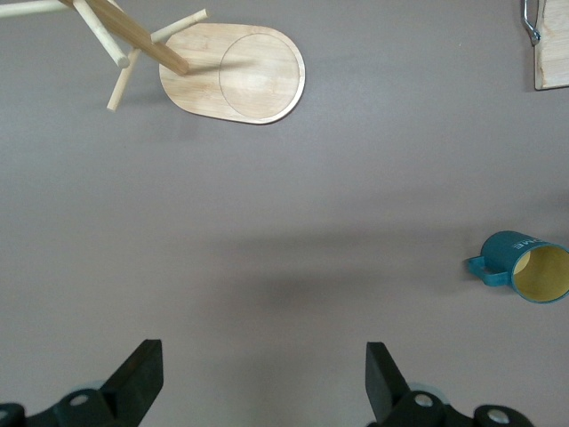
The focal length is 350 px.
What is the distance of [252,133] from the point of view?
526mm

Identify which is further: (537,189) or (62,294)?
(62,294)

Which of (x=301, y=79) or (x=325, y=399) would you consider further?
(x=325, y=399)

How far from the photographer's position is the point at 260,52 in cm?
49.6

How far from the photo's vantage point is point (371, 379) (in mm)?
142

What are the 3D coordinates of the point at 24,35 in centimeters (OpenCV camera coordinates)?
(-40.1, -27.8, 52.3)

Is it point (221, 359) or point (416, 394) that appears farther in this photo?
point (221, 359)

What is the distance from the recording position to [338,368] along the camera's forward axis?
584 mm

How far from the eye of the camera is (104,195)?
55.9cm

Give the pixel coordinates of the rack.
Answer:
[236, 75]

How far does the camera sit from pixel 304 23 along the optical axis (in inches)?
19.44

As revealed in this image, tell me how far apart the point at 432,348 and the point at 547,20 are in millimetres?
502

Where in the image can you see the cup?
(520, 266)

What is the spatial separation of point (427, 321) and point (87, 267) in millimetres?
575

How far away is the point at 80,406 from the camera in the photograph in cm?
10.0

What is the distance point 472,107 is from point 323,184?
0.798 ft

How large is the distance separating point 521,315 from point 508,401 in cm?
15.4

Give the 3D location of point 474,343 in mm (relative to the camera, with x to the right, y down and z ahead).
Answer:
(306, 207, 560)

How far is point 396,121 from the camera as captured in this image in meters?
0.508
